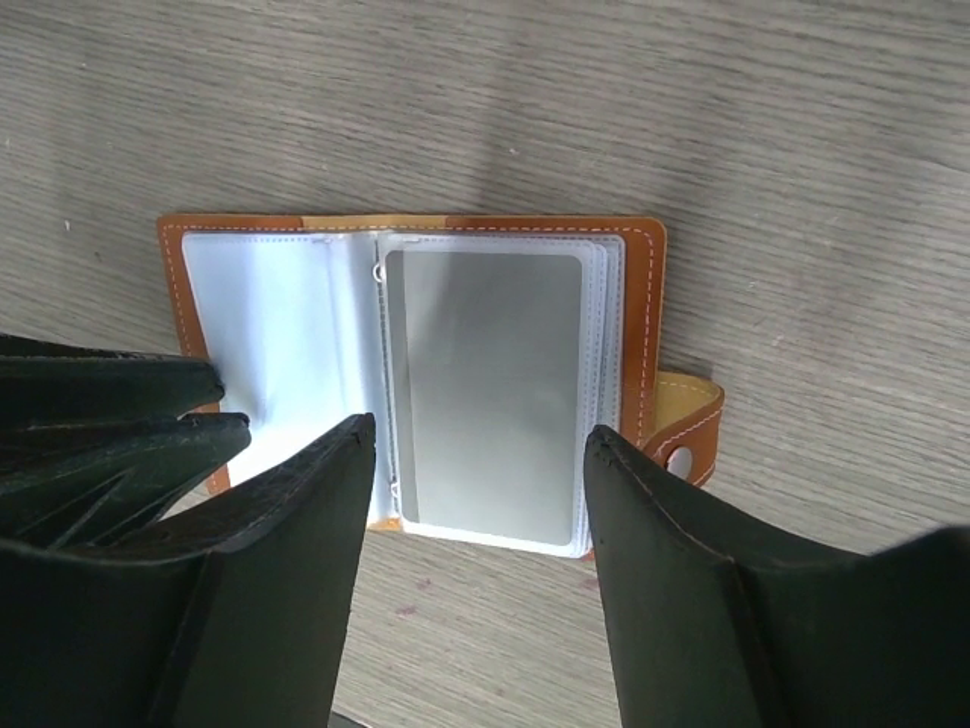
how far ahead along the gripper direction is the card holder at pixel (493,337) 28 mm
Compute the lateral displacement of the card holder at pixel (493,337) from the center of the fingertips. right 4 mm
